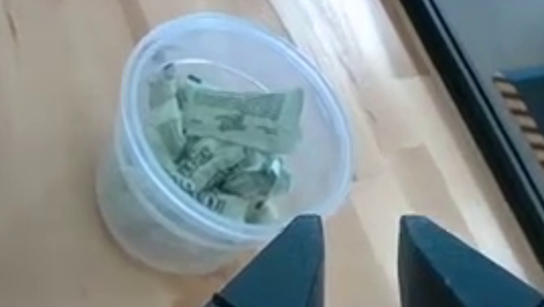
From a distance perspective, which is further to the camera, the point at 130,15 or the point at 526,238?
the point at 526,238

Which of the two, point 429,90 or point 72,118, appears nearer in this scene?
point 72,118

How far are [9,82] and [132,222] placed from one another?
10.4 centimetres

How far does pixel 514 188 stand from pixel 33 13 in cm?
33.6

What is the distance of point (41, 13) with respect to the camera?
35.4 centimetres

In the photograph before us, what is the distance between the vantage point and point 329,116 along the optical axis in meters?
0.306

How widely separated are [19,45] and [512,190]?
337mm

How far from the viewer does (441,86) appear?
49.8 centimetres

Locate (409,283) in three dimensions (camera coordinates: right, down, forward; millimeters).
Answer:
(20, 19, 97)

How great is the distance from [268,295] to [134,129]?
0.180 metres

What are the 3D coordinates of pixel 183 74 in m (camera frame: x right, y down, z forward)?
(-0.040, -0.036, 0.305)

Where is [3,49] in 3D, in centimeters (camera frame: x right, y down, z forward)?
(-13.2, -5.1, 33.3)

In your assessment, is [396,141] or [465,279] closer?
[465,279]

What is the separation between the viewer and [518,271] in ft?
1.450

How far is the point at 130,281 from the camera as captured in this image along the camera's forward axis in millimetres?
309

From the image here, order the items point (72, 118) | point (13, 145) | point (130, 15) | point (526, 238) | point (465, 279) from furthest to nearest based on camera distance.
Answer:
point (526, 238)
point (130, 15)
point (72, 118)
point (13, 145)
point (465, 279)

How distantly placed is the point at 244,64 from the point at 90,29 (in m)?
0.106

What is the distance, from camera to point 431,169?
0.447 metres

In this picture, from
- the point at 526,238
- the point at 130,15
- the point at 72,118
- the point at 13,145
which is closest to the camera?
the point at 13,145

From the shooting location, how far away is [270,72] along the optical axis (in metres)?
0.311

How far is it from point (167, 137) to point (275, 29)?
0.559ft

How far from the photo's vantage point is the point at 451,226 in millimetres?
429

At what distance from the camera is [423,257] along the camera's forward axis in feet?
0.292
